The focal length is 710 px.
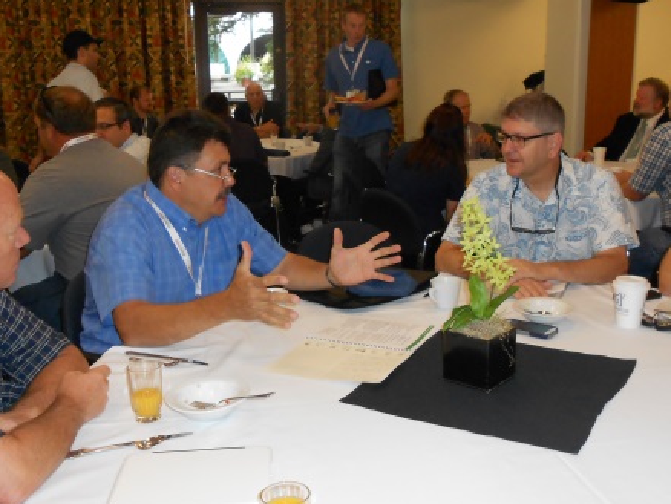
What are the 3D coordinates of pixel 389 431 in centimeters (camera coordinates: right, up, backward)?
(10, -34, -136)

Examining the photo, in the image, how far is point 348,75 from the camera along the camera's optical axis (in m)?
6.99

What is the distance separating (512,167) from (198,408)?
157cm

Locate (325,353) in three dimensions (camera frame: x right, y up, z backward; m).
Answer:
(-0.02, -0.25, -1.75)

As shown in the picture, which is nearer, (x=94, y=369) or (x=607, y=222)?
(x=94, y=369)

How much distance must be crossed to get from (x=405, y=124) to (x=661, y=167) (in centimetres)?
565

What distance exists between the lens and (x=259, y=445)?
1.33 meters

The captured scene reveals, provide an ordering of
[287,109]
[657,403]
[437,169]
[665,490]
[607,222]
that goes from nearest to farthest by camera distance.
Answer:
[665,490], [657,403], [607,222], [437,169], [287,109]

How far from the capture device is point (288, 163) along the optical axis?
21.5 feet

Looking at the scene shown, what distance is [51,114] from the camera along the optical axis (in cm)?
338

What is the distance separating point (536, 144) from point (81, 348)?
5.42 feet

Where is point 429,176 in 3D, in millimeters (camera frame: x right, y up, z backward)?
(582, 464, -4387)

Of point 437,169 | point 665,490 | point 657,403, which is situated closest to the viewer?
point 665,490

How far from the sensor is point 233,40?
916 cm

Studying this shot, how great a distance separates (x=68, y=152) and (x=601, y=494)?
2793 millimetres

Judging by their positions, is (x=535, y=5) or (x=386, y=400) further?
(x=535, y=5)

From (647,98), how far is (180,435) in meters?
5.66

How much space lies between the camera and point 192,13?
29.3ft

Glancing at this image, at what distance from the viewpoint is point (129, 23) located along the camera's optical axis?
8.53 meters

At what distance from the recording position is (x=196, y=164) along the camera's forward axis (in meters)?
2.15

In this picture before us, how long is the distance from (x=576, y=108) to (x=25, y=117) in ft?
20.5

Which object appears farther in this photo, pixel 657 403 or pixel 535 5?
pixel 535 5

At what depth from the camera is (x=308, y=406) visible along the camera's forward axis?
1.47 meters
